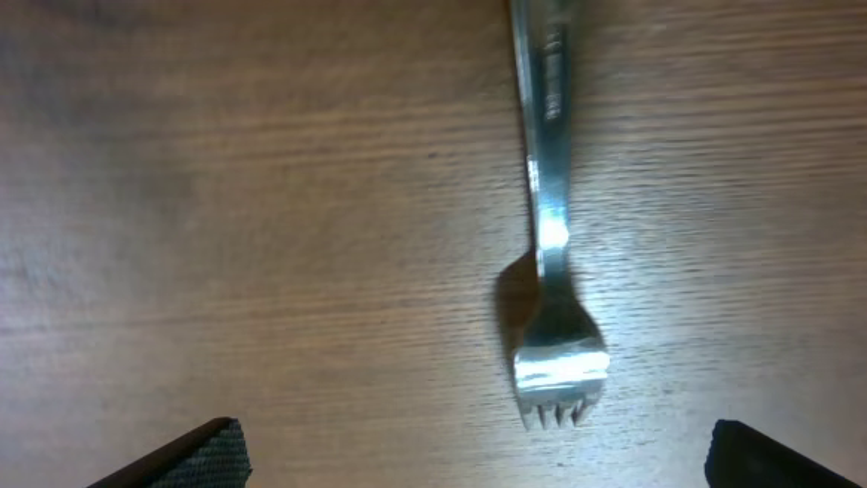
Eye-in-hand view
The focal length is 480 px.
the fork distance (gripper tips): 52 mm
